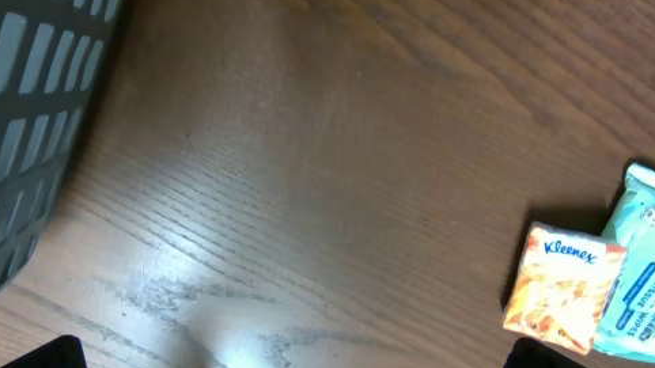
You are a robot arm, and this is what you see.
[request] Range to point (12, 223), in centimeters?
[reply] 19.8
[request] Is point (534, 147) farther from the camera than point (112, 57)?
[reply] Yes.
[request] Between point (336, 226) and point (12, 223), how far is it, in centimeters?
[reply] 18.8
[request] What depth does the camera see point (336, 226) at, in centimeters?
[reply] 30.2
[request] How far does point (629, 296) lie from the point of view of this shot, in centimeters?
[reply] 30.4
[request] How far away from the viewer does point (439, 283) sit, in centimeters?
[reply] 31.8
